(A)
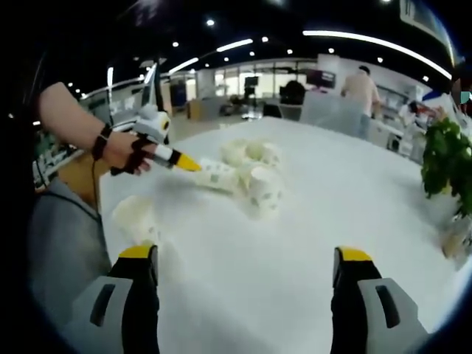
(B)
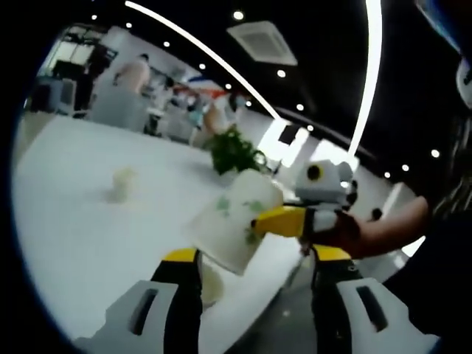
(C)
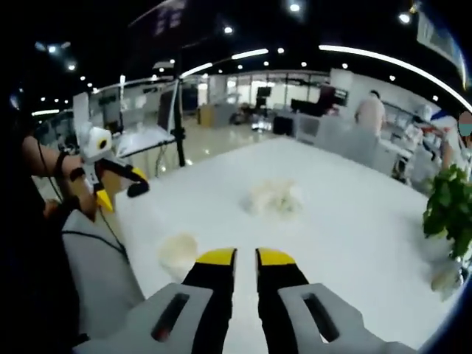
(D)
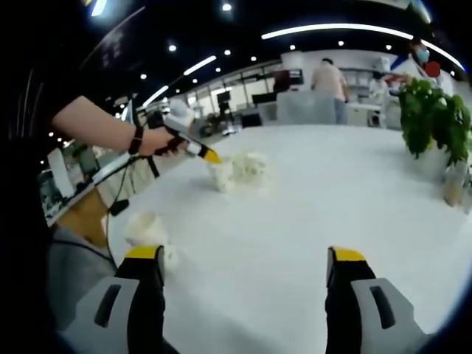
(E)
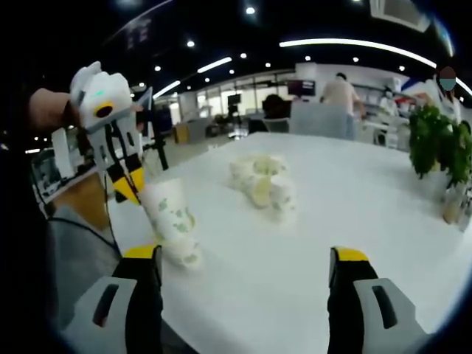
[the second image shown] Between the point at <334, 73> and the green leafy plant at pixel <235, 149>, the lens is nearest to the green leafy plant at pixel <235, 149>.
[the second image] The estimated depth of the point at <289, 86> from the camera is 3.36 m.
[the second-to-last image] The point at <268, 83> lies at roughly 4.65 m from the camera.
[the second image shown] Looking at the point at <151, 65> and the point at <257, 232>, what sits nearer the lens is the point at <257, 232>.
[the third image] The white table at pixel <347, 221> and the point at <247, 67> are 5.95 m apart.
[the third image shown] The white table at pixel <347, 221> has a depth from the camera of 0.40 m.
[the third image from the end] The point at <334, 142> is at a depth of 0.97 m.
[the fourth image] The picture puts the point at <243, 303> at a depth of 0.16 m.
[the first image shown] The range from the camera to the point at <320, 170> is 0.43 m.
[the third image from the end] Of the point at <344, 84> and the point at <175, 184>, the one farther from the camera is the point at <344, 84>.
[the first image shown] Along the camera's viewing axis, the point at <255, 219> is 0.28 m out.
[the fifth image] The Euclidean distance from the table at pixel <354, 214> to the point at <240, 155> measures 0.57 m.
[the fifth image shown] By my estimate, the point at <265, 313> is 0.14 m from the camera.
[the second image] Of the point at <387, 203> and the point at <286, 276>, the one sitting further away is the point at <387, 203>.
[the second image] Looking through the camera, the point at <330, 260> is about 0.08 m away.
